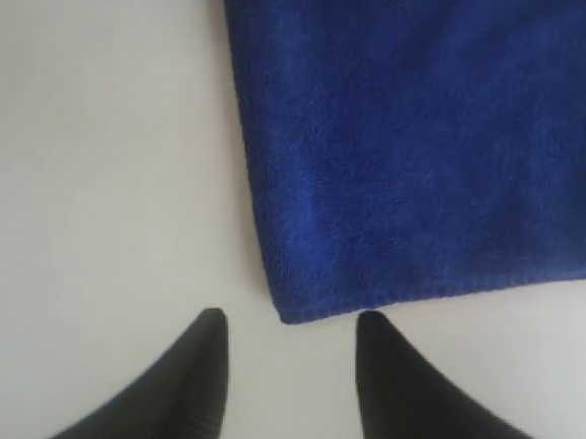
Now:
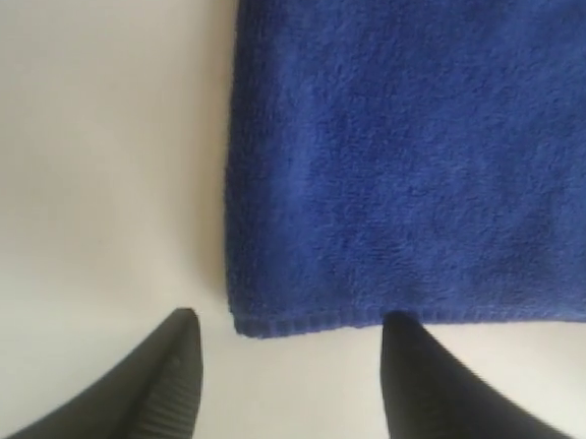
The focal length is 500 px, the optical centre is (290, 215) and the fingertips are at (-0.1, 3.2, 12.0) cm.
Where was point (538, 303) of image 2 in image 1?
[528, 269]
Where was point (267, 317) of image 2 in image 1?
[296, 309]
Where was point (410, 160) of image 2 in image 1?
[387, 178]
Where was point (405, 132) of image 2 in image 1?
[377, 159]
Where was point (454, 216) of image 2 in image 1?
[435, 213]
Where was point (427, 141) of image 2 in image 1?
[397, 162]
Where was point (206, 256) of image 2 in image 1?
[252, 265]
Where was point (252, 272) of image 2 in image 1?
[281, 279]
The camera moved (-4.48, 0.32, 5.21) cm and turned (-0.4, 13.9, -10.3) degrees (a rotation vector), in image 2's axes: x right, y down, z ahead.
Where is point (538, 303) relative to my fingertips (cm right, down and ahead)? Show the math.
Same point in image 1: (528, 269)
Lens distortion: small
Without the rotation = (528, 269) rotated by (0.4, -13.9, 10.3) degrees = (381, 290)
Disparity in x = 381 − 538 = -157 px
Pixels from centre = 381 − 290 = 91 px
Depth = (focal length × move right − pixels from centre × move ahead) / disparity = (500 × (-4.48) − 91 × 5.21) / (-157) = (-2240 − 474.11) / (-157) = -2714.11 / (-157) = 17.3 cm
Right of the camera = (x − centre x) × depth / focal length = (538 − 290) × 17.3 / 500 = 8.6 cm
Down from the camera = (y − centre y) × depth / focal length = (303 − 215) × 17.3 / 500 = 3.0 cm
From the fingertips = (right, down, depth) − fingertips = (8.6, 3.0, 17.3) − (-0.1, 3.2, 12.0) = (8.7, -0.2, 5.3) cm
Would the fingertips close on that exact spot? no
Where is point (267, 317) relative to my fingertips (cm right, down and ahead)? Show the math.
Same point in image 1: (296, 309)
Lens distortion: small
Without the rotation = (296, 309) rotated by (0.4, -13.9, 10.3) degrees = (156, 297)
Disparity in x = 156 − 267 = -111 px
Pixels from centre = 156 − 290 = -134 px
Depth = (focal length × move right − pixels from centre × move ahead) / disparity = (500 × (-4.48) − (-134) × 5.21) / (-111) = (-2240 − (-698.14)) / (-111) = -1541.86 / (-111) = 13.9 cm
Right of the camera = (x − centre x) × depth / focal length = (267 − 290) × 13.9 / 500 = -0.6 cm
Down from the camera = (y − centre y) × depth / focal length = (317 − 215) × 13.9 / 500 = 2.8 cm
From the fingertips = (right, down, depth) − fingertips = (-0.6, 2.8, 13.9) − (-0.1, 3.2, 12.0) = (-0.5, -0.4, 1.9) cm
Would the fingertips close on that exact spot? no
